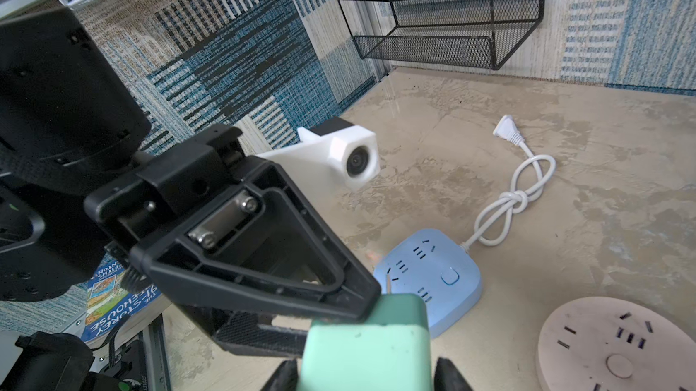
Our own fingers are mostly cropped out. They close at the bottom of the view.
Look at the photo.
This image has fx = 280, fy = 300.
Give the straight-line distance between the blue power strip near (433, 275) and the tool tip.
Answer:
The blue power strip near (433, 275) is 21.0 centimetres away.
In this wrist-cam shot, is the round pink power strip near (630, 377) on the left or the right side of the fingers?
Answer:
I'm going with right.
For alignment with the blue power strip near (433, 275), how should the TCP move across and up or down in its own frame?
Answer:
The sideways and vertical offset from the gripper's axis to the blue power strip near (433, 275) is 6.9 centimetres right and 9.1 centimetres down.
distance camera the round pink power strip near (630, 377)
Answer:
Its depth is about 19.3 centimetres.
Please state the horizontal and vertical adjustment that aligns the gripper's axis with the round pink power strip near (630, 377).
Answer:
Aligning the claw with the round pink power strip near (630, 377) in the gripper frame takes 18.3 centimetres right and 9.0 centimetres down.
